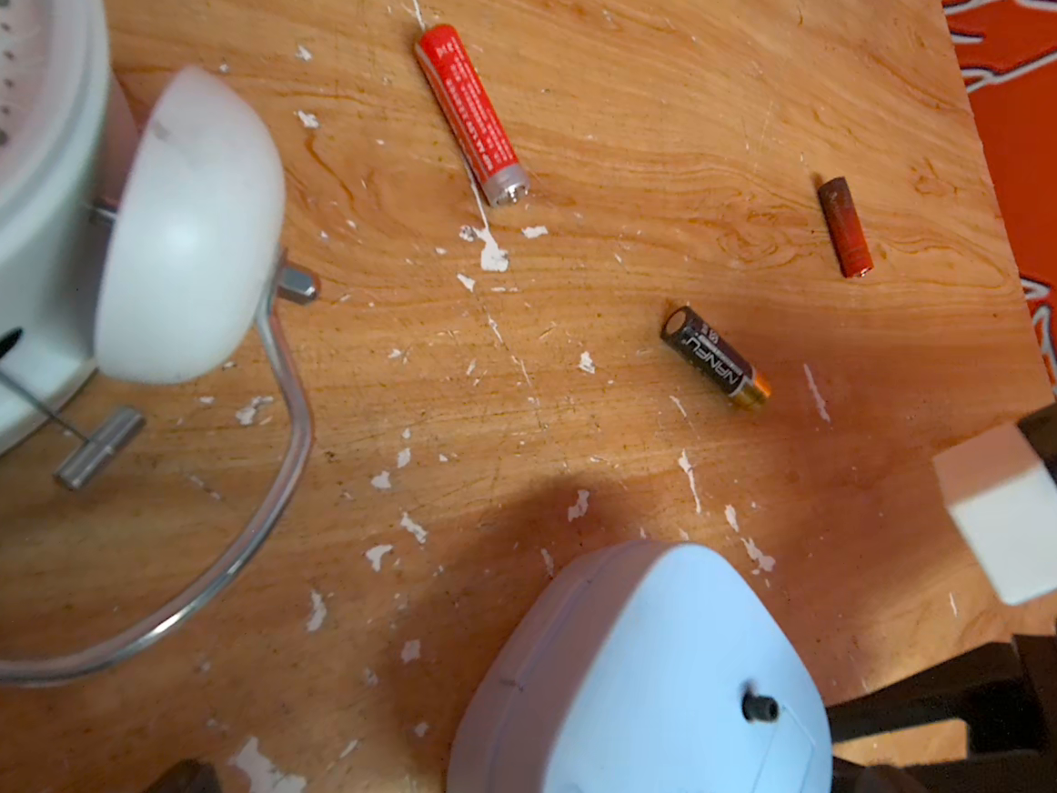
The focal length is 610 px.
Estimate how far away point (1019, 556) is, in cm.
14.6
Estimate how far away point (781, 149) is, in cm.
31.1
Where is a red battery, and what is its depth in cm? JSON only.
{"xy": [469, 114], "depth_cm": 17.8}
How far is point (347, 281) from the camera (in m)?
0.155
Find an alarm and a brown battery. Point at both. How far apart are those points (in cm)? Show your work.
Alarm: pixel (632, 770), depth ≈ 13.0 cm
Brown battery: pixel (844, 226), depth ≈ 31.8 cm
Difference across the image ≈ 21.9 cm
Depth difference = 31.8 - 13.0 = 18.8 cm
Straight-line distance = √(difference across the image² + depth difference²) = √(21.9² + 18.8²) = 28.9 cm
